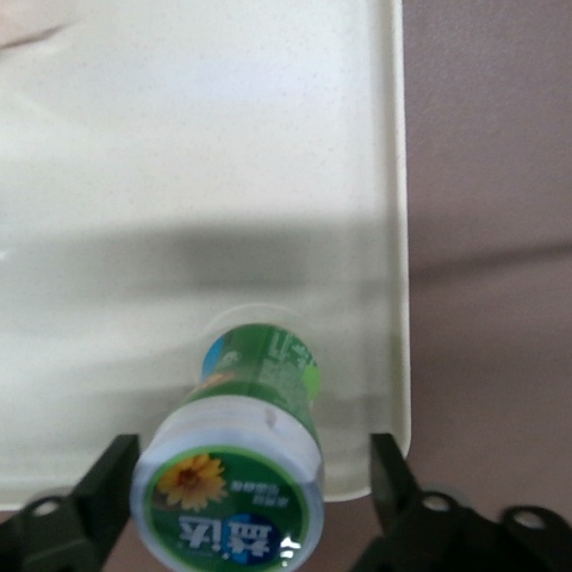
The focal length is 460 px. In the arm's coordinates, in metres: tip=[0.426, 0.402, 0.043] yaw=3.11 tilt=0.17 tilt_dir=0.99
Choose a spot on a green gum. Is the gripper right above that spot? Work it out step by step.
Green gum: pixel (247, 440)
Spot straight below the gripper: (258, 444)
Offset right in the picture ≈ 0.002 m
Offset up in the picture ≈ 0.023 m
Picture right, in the arm's axes = (cos(yaw), sin(yaw)) = (cos(3.11), sin(3.11)) = (-1.000, 0.032)
Picture up, in the arm's axes = (-sin(yaw), cos(yaw)) = (-0.032, -1.000)
Move = offset right × picture right + offset up × picture up = 0.002 × (-1.000, 0.032) + 0.023 × (-0.032, -1.000) = (-0.003, -0.023) m
Target = tip + move = (0.426, 0.402) + (-0.003, -0.023) = (0.423, 0.379) m
Length of the move = √((-0.003)² + (-0.023)²) = 0.023 m
Lined up (within 0.02 m)? 0.023 ≥ 0.02, so no
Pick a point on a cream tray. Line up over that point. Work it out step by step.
Cream tray: pixel (199, 143)
Spot straight below the gripper: (258, 444)
Offset right in the picture ≈ -0.026 m
Offset up in the picture ≈ 0.100 m
Picture right, in the arm's axes = (cos(yaw), sin(yaw)) = (cos(3.11), sin(3.11)) = (-1.000, 0.032)
Picture up, in the arm's axes = (-sin(yaw), cos(yaw)) = (-0.032, -1.000)
Move = offset right × picture right + offset up × picture up = -0.026 × (-1.000, 0.032) + 0.100 × (-0.032, -1.000) = (0.023, -0.101) m
Target = tip + move = (0.426, 0.402) + (0.023, -0.101) = (0.449, 0.301) m
Length of the move = √(0.023² + (-0.101)²) = 0.104 m
Already lined up (within 0.02 m)? 0.104 ≥ 0.02, so no
